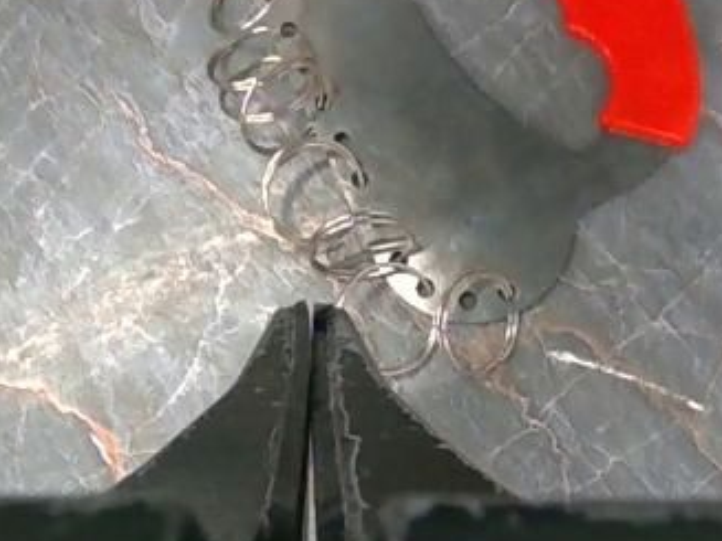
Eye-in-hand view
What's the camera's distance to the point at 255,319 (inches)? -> That's 8.5 in.
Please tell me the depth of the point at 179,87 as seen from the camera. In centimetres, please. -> Somewhere near 22.4 cm.
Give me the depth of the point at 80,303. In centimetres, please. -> It's 22.1 cm away.
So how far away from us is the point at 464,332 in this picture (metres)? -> Somewhere near 0.209 m.
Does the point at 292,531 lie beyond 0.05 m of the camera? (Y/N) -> Y
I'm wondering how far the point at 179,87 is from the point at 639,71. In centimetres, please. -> Roughly 10.5 cm in a straight line.
